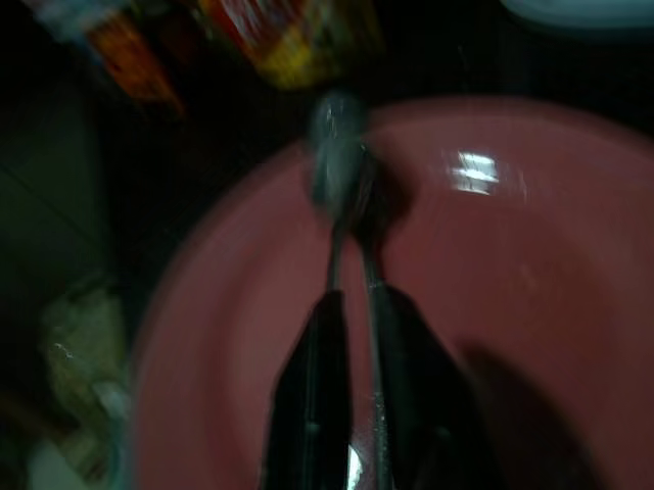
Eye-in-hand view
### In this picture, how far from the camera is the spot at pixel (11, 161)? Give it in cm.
84.7 cm

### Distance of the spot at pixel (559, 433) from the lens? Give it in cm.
11.5 cm

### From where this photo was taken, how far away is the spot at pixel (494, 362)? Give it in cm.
13.3 cm

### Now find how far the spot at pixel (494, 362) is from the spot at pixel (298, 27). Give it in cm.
28.7 cm

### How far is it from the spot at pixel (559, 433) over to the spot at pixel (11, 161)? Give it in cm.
104.8 cm

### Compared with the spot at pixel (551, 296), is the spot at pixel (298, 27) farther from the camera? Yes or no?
yes

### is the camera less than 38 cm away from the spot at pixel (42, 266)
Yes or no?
no

